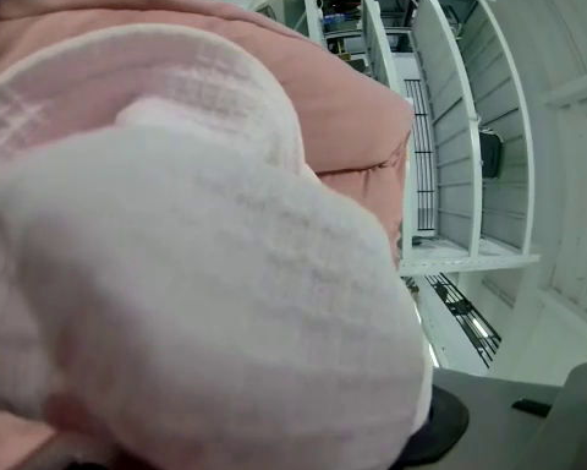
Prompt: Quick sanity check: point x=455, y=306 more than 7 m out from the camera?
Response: no

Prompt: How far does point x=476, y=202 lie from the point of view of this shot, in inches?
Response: Along the camera's viewing axis, point x=476, y=202 is 27 in out.

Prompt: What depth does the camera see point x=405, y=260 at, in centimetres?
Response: Measured from the camera, point x=405, y=260 is 86 cm away.

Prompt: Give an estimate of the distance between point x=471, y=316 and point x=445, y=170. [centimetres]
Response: The segment joining point x=471, y=316 and point x=445, y=170 has a length of 362 cm.

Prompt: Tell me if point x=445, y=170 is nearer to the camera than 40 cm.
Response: no

